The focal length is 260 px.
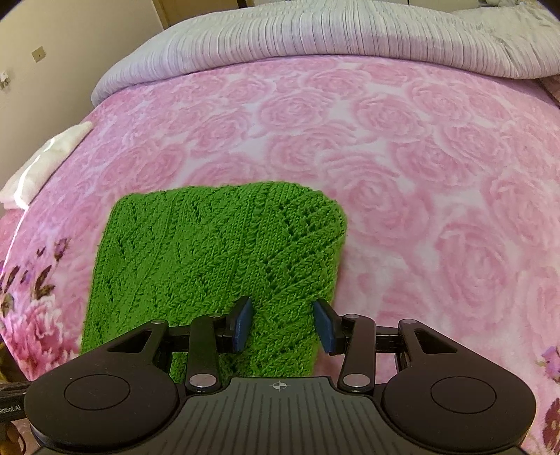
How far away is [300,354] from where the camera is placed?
0.413ft

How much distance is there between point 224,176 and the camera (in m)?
0.312

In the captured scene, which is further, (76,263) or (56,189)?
(56,189)

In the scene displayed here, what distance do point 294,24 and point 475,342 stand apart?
701 millimetres

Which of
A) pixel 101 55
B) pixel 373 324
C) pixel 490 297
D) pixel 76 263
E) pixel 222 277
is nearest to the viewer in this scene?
pixel 373 324

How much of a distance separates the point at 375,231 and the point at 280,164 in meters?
0.146

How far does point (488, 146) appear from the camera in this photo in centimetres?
26.8

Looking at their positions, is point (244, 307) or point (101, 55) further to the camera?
point (101, 55)

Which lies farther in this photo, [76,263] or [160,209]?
[76,263]

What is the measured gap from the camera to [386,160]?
0.282m

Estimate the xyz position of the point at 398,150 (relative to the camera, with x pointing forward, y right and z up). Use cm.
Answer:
(29.0, 15.1, 11.8)

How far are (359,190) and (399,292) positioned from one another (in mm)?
118

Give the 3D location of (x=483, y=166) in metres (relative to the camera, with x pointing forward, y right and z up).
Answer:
(0.250, 0.265, 0.101)

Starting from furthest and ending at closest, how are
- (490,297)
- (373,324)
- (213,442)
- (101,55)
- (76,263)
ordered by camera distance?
(101,55) → (76,263) → (490,297) → (373,324) → (213,442)

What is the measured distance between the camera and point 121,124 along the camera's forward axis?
0.528 meters

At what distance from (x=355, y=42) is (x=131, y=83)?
29.19 inches

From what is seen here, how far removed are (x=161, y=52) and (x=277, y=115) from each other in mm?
583

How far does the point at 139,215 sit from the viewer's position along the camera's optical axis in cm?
18.9

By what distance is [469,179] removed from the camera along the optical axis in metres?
0.243

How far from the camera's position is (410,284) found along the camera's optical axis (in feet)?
0.623

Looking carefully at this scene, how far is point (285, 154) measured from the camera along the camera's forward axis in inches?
12.53

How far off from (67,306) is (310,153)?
35.9 cm

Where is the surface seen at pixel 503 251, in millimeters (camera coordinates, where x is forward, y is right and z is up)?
(183, 217, -7)
